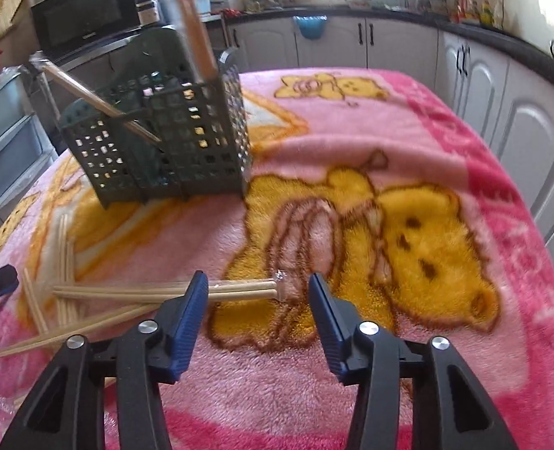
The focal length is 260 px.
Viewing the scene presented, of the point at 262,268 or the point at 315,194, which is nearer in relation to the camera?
the point at 262,268

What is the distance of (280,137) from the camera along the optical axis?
0.960ft

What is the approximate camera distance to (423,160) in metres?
0.22

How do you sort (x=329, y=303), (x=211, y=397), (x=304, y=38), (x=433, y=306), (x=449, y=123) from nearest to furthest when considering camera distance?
(x=329, y=303), (x=211, y=397), (x=433, y=306), (x=449, y=123), (x=304, y=38)

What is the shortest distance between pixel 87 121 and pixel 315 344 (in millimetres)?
250

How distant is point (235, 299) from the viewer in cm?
15.3

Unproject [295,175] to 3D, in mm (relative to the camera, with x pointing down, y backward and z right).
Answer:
(-47, -238, 18)

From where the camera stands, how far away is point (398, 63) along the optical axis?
1079mm

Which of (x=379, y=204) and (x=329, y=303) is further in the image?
(x=379, y=204)

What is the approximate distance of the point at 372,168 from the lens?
23.4 cm

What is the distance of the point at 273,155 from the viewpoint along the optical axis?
0.26 meters

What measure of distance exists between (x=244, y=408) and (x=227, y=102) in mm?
196

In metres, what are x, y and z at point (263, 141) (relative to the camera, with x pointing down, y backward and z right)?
(-0.096, -0.283, -0.014)

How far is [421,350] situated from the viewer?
2.83 inches

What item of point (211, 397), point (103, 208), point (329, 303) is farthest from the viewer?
point (103, 208)

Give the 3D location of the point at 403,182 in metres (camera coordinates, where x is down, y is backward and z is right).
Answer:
(-0.039, -0.217, 0.121)

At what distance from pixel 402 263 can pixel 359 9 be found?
144.1 centimetres

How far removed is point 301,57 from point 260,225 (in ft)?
4.75

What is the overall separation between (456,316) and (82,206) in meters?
0.39

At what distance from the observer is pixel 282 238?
19.0 centimetres

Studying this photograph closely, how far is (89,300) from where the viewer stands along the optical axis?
161 mm

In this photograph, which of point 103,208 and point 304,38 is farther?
point 304,38

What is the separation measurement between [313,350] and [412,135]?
10.89 inches
